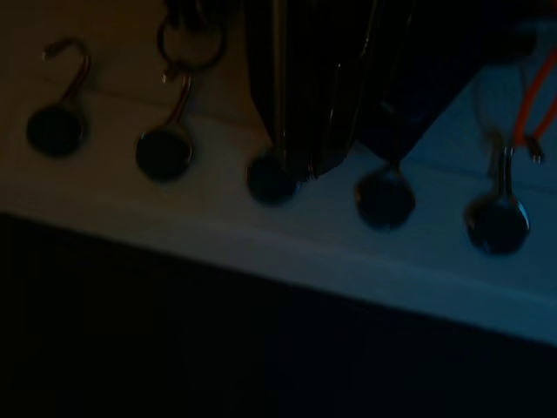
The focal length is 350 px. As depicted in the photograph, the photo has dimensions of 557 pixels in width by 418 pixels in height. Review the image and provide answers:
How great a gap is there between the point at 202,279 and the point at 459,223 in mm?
99

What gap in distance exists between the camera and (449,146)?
0.423 feet

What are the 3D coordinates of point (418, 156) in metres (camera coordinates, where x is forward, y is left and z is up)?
(0.129, -0.053, 0.022)

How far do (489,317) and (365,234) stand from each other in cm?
5.4

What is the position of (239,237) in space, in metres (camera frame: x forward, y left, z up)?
(0.130, 0.014, -0.008)

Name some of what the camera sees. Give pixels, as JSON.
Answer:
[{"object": "metal ring", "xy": [187, 39]}]

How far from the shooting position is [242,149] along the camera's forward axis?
0.132m

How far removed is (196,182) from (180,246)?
0.083 feet

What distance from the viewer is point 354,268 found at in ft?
0.420

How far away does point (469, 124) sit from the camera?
0.423ft

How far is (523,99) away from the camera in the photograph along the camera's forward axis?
128 mm

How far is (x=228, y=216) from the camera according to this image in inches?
5.13

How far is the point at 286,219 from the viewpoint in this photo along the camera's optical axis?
129 millimetres

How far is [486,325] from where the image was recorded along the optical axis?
12.4 cm

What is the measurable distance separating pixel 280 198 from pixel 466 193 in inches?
2.72
